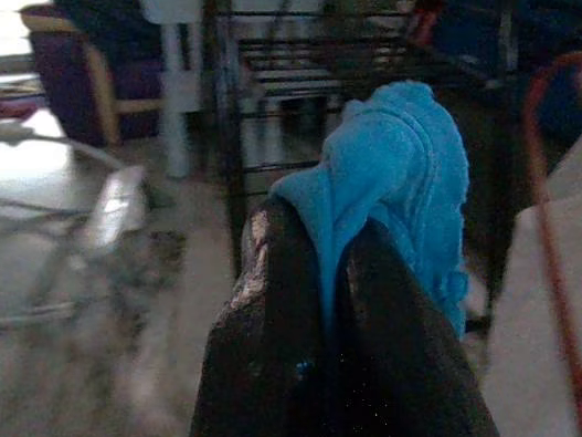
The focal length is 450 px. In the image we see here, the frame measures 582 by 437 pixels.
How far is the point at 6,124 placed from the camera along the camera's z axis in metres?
1.032

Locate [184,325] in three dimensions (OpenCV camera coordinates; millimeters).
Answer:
(-223, 225, 949)

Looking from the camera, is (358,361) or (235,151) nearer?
(358,361)

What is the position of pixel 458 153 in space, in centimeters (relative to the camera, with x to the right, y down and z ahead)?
(3.8, -1.5, 10.0)

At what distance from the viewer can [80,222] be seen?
1170 millimetres

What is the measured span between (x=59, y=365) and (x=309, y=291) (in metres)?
0.950

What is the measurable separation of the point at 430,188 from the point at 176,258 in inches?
41.79

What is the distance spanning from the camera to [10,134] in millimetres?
1028

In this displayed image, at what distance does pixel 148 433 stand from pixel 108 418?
78 millimetres

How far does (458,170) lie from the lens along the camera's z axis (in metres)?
0.101

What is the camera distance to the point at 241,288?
0.070m

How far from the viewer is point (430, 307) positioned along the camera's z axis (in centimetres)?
6.5

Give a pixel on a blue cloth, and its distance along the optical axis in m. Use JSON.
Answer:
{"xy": [400, 193], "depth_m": 0.095}

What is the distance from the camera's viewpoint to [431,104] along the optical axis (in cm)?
10.1

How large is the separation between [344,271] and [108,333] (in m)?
0.956

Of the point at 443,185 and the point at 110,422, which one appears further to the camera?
the point at 110,422

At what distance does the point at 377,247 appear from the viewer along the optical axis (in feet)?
0.245

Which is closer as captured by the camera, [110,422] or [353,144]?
[353,144]
